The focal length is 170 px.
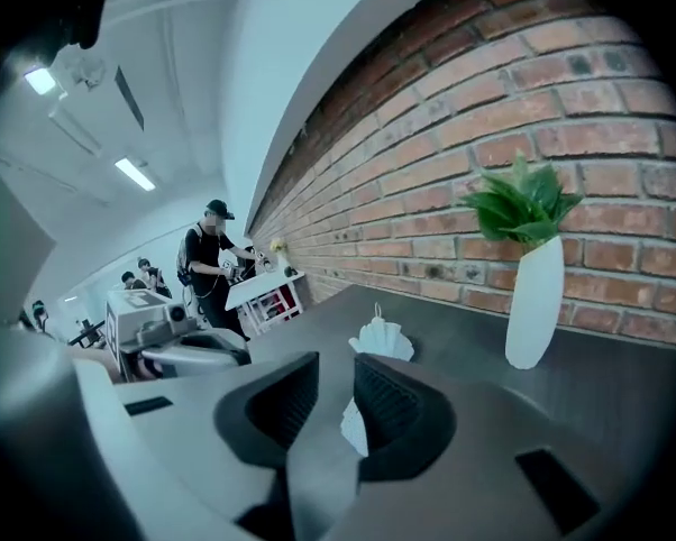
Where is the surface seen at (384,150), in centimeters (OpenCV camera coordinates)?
(12.2, -31.2, 38.2)

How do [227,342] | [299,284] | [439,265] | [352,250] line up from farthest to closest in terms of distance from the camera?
[299,284], [352,250], [439,265], [227,342]

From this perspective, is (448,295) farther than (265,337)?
No

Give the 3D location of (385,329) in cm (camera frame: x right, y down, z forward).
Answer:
(8.6, 10.6, 29.2)

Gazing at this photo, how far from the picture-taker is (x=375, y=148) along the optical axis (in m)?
0.399

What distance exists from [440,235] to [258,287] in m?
1.255

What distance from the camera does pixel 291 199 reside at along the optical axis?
0.967m

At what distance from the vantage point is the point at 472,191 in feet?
0.876

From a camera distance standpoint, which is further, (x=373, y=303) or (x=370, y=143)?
(x=373, y=303)

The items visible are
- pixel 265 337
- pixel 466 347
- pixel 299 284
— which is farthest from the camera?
pixel 299 284

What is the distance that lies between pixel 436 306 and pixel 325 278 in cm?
68.1

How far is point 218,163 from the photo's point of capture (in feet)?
9.346

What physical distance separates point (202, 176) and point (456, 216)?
15.635ft

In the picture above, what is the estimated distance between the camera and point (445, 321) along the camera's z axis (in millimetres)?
357

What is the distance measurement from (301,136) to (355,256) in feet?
1.927

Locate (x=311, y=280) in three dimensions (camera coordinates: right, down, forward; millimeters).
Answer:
(-191, 69, 1214)

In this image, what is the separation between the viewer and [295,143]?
686 millimetres

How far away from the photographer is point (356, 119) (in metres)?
0.394

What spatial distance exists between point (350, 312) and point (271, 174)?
937 millimetres

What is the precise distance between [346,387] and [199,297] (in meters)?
1.543

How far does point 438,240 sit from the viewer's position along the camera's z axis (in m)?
0.371

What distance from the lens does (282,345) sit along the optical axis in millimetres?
465
